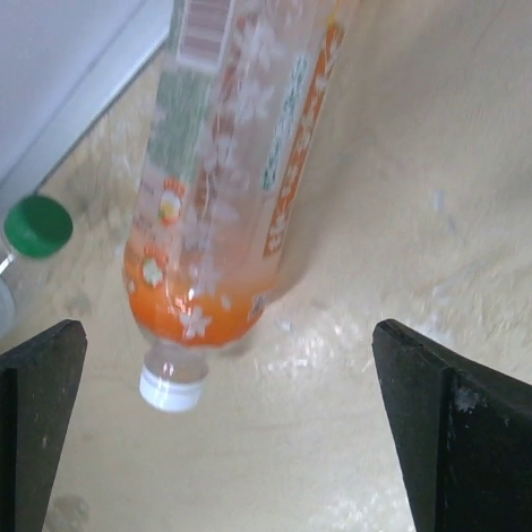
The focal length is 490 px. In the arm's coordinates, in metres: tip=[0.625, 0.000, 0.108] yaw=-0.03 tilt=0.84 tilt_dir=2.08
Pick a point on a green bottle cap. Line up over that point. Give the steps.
Green bottle cap: at (39, 225)
Spot straight below the gripper: (322, 280)
Offset right in the image ≈ -0.132 m
Offset up in the image ≈ 0.023 m
Image right, in the arm's axes = (cos(yaw), sin(yaw)) = (cos(-0.03), sin(-0.03)) = (1.000, -0.030)
Image up, in the arm's axes = (-sin(yaw), cos(yaw)) = (0.030, 1.000)
Move = offset right × image right + offset up × image up = -0.132 × (1.000, -0.030) + 0.023 × (0.030, 1.000) = (-0.131, 0.027) m
New position = tip + move = (0.625, 0.000) + (-0.131, 0.027) = (0.494, 0.027) m
Length of the move = √((-0.131)² + 0.027²) = 0.134 m
Lined up to begin with (within 0.02 m)? 0.134 ≥ 0.02, so no
